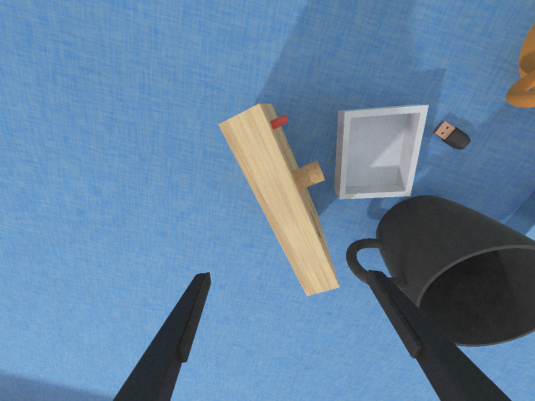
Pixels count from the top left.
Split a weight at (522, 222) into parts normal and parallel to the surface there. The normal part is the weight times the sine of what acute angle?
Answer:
Approx. 0°.
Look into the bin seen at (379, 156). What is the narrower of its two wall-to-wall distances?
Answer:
Approx. 5.4 centimetres.
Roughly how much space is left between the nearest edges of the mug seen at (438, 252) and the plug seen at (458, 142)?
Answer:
Approx. 4.7 centimetres.
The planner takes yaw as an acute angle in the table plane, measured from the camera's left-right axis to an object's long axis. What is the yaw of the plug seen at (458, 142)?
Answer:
Approx. 29°.
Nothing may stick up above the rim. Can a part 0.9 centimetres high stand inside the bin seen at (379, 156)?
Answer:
Yes.
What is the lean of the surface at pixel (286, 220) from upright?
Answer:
Approx. 90°.
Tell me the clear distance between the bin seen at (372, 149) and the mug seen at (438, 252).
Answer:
Approx. 1.4 centimetres.
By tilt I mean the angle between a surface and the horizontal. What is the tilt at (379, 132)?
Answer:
Approx. 0°.
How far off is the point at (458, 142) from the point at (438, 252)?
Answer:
Approx. 10.8 centimetres.
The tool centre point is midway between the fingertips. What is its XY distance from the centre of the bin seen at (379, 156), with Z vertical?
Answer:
Approx. 8.4 centimetres.
